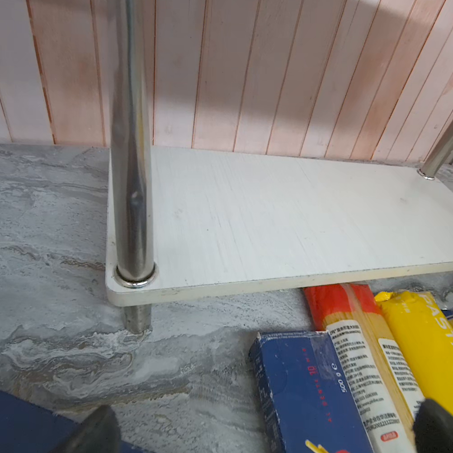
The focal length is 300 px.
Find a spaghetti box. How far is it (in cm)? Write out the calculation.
Pixel: (318, 437)
Opposite edges: (269, 440), (357, 408)
Apparent size = √((357 - 269)² + (440 - 408)²) = 94 px
Physical size ≈ 6.9 cm
Depth = focal length · physical size / apparent size = 300 · 6.9 / 94 = 22.0 cm
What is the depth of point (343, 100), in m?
0.593
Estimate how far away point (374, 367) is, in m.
0.267
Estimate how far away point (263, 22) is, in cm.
45.1
